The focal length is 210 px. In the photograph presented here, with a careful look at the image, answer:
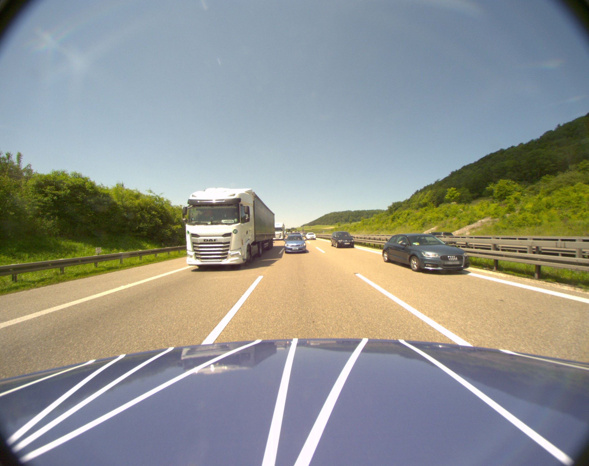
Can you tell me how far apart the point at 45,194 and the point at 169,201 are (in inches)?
327

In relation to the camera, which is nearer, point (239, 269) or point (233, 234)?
point (233, 234)

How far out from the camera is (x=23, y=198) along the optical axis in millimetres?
10293

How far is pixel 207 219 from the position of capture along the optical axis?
33.2ft

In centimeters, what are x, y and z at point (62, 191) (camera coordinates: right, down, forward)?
(-1359, -253, 1206)

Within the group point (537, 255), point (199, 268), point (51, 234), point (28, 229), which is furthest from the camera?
point (51, 234)

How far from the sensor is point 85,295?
6.12 meters

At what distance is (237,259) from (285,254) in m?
7.34

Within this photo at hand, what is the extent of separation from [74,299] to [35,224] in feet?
31.4

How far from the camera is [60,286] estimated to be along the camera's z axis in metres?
7.23

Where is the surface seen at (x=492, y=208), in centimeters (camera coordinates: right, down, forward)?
(3911, -523, 4104)

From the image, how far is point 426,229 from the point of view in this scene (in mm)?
49121

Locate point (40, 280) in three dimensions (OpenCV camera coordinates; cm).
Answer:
(-913, 161, 740)

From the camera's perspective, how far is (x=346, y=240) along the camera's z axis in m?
19.8

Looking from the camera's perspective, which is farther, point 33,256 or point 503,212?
point 503,212

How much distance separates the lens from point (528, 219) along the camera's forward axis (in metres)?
28.0

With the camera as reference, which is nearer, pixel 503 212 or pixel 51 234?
pixel 51 234

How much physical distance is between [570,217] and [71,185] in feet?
159

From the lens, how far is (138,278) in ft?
27.7

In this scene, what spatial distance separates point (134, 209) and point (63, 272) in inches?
416

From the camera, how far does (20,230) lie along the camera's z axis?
33.4 ft

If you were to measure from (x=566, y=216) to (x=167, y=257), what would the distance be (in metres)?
43.4

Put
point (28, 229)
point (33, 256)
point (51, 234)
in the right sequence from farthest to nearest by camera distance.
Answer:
point (51, 234) → point (28, 229) → point (33, 256)
